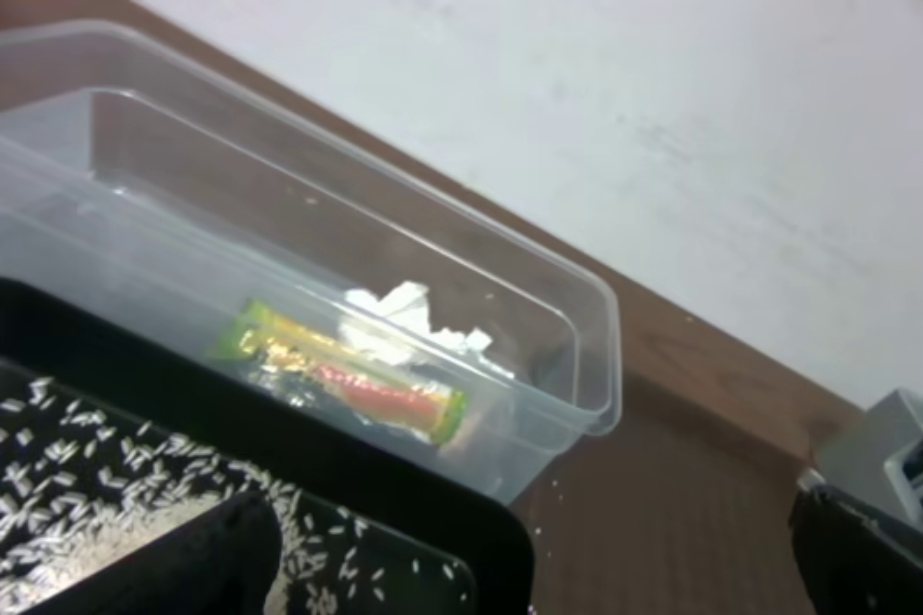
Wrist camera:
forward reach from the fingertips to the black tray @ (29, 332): 145 mm
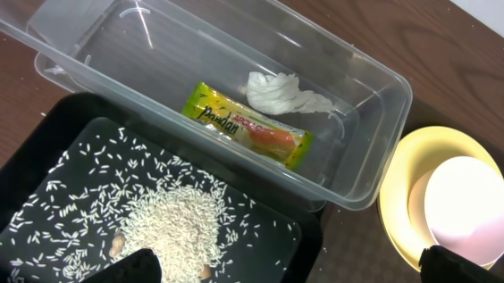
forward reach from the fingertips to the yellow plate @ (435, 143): 270 mm
